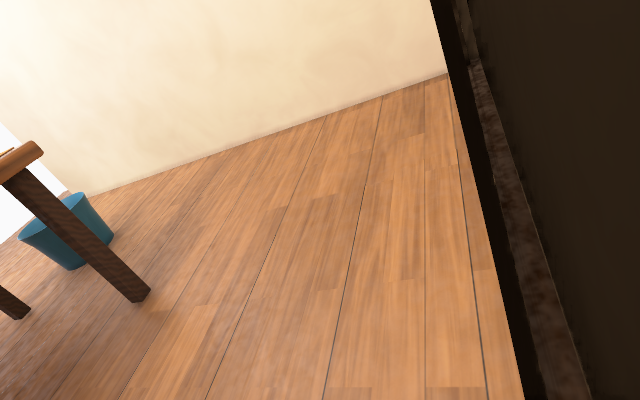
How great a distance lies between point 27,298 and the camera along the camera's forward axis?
6.972 ft

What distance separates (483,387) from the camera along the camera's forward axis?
2.425ft

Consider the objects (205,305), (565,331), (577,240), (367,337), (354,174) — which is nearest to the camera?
(577,240)

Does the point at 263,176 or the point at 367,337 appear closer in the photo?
the point at 367,337

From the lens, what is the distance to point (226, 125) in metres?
2.510

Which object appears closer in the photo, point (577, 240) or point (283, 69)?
point (577, 240)

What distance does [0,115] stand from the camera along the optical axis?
9.504 feet

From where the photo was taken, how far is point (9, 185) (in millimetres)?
1236

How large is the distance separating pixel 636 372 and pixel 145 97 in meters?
2.751

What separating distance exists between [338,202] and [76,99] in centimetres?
225.1

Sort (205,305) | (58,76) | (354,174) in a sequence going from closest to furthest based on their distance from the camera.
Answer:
(205,305) < (354,174) < (58,76)

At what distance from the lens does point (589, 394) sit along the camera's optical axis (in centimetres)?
65.6

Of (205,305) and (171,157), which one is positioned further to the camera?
(171,157)

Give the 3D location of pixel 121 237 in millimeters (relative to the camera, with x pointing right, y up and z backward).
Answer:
(-1179, -223, -2220)

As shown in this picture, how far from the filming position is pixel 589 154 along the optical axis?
29.0 cm

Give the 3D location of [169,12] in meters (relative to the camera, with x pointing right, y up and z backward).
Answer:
(-0.849, 1.058, -2.109)

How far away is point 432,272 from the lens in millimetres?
1013

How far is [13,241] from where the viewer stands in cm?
327.6

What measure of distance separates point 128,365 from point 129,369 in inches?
0.91

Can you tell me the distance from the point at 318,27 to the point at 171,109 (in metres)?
1.169

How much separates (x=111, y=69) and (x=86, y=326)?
1654mm

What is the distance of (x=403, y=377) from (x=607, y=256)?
24.46 inches

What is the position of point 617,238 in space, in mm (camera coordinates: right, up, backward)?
(214, -28, -270)
